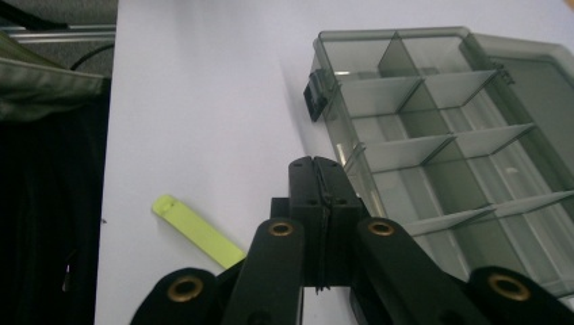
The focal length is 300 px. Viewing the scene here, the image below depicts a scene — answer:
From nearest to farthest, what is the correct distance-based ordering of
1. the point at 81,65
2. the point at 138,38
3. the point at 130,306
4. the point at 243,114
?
the point at 130,306 < the point at 243,114 < the point at 138,38 < the point at 81,65

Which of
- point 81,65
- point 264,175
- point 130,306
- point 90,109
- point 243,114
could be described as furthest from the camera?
point 81,65

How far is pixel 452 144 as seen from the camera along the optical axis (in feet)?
0.604

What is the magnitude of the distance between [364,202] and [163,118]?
15.0 centimetres

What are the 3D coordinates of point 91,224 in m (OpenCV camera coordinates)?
(-0.158, 0.050, 0.237)

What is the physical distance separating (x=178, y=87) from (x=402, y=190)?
0.183 meters

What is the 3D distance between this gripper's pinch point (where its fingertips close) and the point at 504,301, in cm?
7.1

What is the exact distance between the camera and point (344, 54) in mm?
231

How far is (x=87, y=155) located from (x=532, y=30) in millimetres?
480

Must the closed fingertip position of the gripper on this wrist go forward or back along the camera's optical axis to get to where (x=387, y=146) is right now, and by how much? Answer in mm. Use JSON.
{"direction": "forward", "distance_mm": 65}

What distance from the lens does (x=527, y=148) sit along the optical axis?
202 millimetres

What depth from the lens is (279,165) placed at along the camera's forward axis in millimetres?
205

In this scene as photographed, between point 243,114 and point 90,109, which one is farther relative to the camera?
point 90,109

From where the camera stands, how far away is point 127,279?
161 millimetres

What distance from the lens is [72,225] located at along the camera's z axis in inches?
9.06

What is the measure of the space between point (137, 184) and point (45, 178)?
0.112 meters

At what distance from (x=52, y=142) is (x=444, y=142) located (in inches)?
12.84

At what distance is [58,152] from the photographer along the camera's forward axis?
26.4 cm

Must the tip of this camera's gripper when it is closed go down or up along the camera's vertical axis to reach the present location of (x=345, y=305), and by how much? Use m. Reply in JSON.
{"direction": "down", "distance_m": 0.076}

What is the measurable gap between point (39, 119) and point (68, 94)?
3.7 centimetres

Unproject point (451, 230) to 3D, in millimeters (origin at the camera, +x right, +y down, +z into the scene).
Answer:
(109, 45, 193)

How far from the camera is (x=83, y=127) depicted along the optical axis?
293 millimetres

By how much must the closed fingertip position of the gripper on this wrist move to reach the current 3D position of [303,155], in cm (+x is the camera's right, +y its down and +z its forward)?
(0.4, -1.2, 9.9)

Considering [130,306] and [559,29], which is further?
[559,29]

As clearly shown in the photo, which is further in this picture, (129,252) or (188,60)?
(188,60)

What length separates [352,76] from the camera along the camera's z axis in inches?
9.94

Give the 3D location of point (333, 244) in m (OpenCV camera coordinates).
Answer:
(0.012, 0.021, 0.075)
